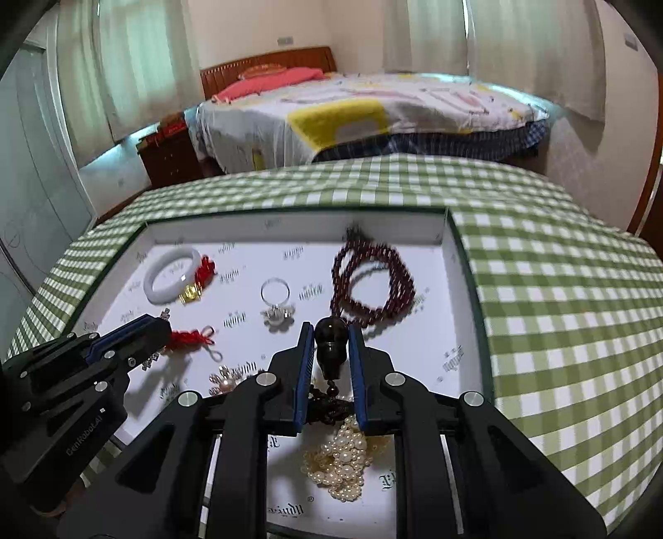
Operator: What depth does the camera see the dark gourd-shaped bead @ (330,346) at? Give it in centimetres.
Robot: 11.3
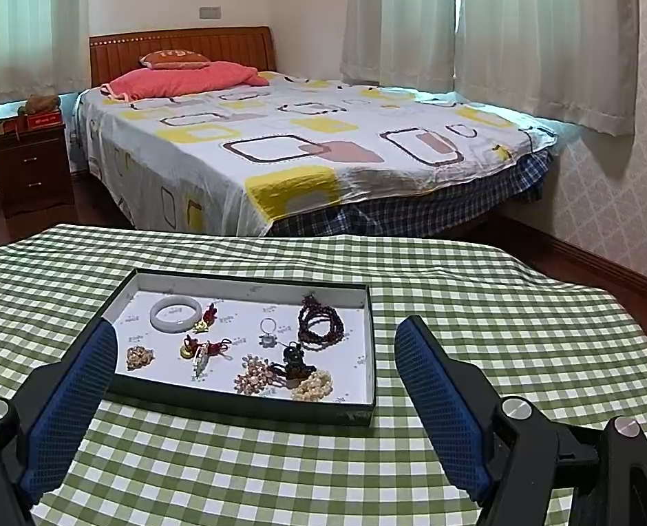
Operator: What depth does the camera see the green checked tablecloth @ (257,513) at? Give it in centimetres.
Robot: 30.9
